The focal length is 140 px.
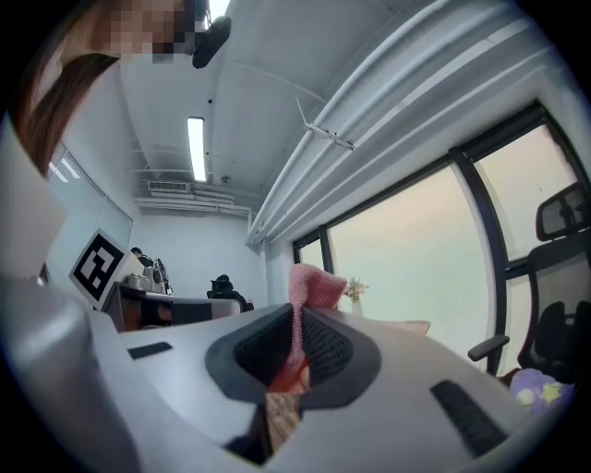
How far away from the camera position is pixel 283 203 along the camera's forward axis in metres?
1.722

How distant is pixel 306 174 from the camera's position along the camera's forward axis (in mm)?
1238

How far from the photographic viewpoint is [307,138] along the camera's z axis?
85.7cm

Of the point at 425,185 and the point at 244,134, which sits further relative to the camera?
the point at 244,134

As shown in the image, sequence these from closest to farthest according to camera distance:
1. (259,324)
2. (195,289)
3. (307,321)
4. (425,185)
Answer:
(259,324), (307,321), (425,185), (195,289)

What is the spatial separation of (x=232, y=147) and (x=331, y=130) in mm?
2079

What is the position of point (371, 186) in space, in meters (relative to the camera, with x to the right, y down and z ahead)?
(0.630, -0.443, 1.095)

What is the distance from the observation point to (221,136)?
1818 mm

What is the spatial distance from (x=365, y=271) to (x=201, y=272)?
321.5cm

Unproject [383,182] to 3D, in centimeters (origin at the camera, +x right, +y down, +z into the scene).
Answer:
(72.4, -46.8, 104.5)

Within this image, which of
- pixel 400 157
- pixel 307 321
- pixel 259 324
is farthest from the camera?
pixel 400 157

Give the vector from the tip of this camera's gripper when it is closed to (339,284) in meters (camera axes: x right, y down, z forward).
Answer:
(0.042, -0.012, 0.009)

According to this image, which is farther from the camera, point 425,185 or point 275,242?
point 275,242

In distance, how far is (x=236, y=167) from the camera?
2563mm

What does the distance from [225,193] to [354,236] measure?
10.133 feet

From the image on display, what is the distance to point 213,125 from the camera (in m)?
1.597

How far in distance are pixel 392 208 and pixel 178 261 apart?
154.07 inches

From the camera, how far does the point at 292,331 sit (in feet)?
0.325

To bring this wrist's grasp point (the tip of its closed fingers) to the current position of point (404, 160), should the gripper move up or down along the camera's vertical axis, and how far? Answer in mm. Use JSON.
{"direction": "up", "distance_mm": 596}

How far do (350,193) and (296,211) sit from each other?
37.47 inches

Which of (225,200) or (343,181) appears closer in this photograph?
(343,181)

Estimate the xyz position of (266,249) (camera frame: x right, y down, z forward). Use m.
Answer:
(-0.799, 0.316, 3.312)

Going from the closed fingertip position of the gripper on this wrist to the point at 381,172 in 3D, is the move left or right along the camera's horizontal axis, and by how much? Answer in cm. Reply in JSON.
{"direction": "right", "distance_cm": 63.6}

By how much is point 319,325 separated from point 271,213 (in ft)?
7.123

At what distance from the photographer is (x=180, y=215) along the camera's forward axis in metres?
2.814

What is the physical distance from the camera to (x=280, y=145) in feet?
7.213

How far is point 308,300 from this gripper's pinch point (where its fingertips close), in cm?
1.5
